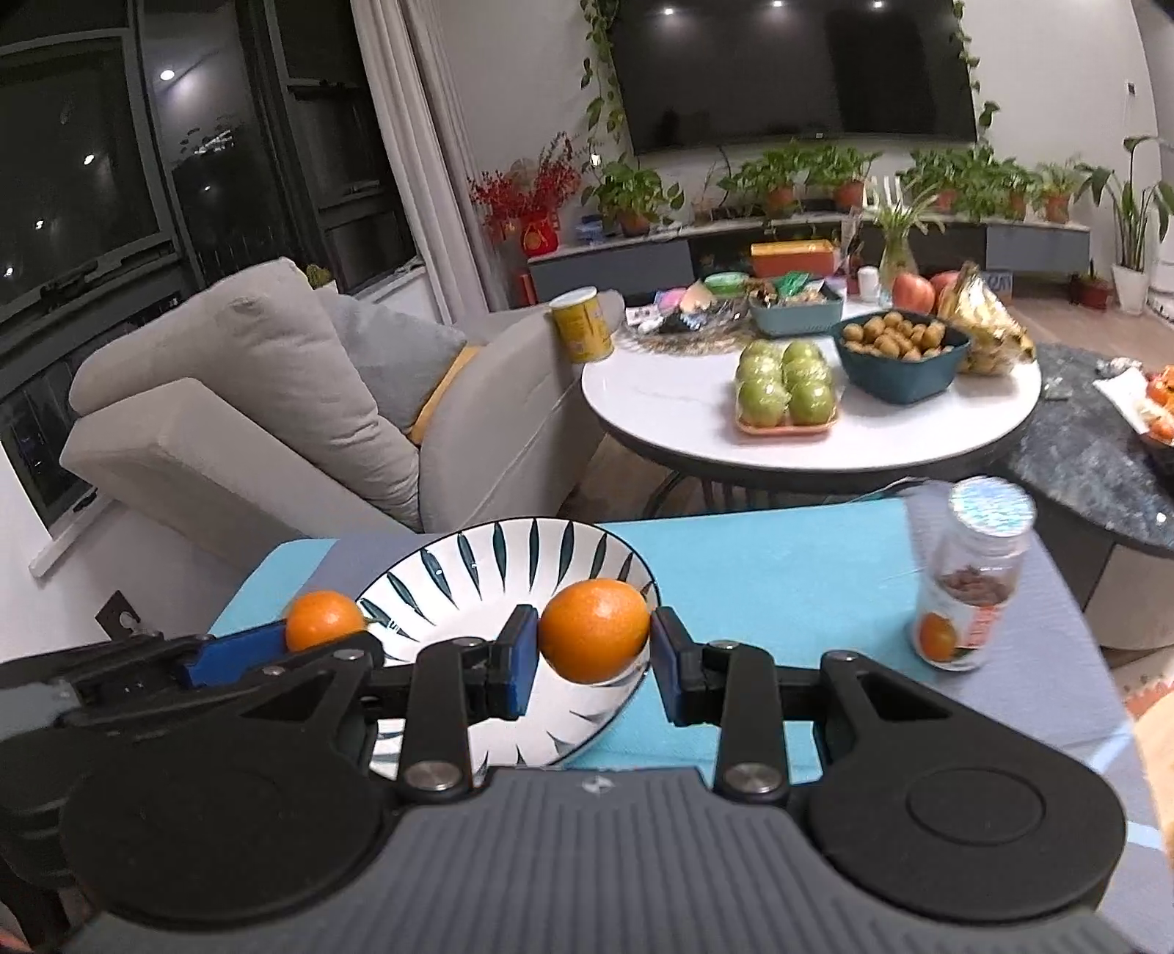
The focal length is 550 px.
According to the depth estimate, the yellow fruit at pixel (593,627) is 12.9 cm from the camera.
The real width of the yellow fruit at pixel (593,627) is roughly 2.9 cm.
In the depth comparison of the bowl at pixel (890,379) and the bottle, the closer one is the bottle.
